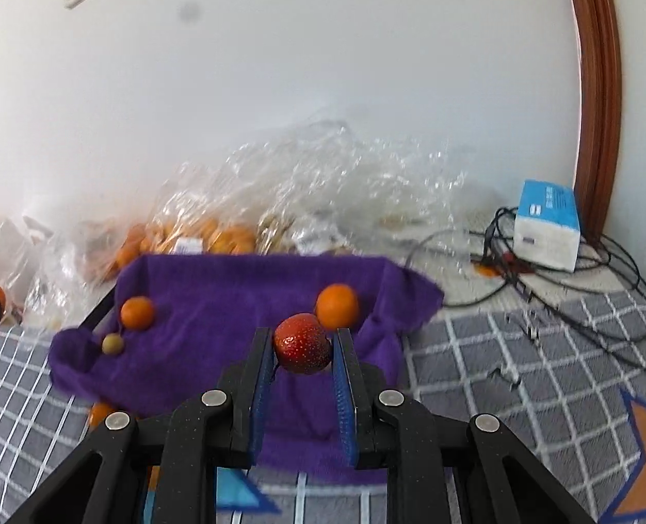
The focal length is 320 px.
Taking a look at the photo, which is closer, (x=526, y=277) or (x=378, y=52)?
(x=526, y=277)

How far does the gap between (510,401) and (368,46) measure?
0.424 meters

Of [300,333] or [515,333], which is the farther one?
[515,333]

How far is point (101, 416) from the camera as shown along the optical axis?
19.6cm

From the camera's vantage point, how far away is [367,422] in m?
0.072

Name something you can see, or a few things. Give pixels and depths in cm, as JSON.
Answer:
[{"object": "grey checked blanket", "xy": [529, 381], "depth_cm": 20.4}, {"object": "purple towel", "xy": [219, 298], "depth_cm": 34.5}, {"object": "orange", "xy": [336, 306], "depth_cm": 27.0}, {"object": "red strawberry", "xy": [302, 343], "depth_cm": 10.7}]

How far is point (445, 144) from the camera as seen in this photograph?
40.9cm

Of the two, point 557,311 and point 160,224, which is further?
point 160,224

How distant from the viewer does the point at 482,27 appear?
1.009 feet

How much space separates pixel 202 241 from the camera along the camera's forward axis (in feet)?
1.291

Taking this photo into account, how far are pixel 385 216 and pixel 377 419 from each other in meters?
0.335

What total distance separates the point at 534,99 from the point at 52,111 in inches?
32.69

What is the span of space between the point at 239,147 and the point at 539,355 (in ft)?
1.484

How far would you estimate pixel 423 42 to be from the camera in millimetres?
335

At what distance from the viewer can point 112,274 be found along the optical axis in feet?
1.239

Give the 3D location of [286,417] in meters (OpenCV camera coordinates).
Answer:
(-0.026, 0.117, 0.219)

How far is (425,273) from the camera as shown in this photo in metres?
0.339

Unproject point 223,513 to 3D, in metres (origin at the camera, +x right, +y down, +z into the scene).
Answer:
(-0.064, 0.173, 0.159)
